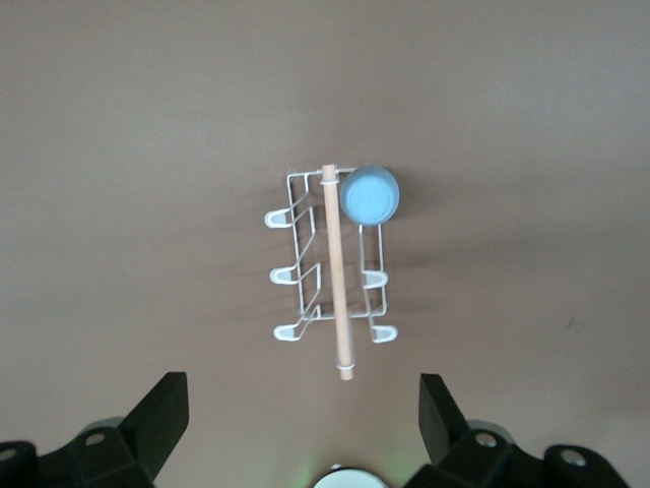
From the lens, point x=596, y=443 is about 673 mm away.
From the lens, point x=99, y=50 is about 550 mm away.
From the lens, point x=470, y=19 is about 525 mm away.
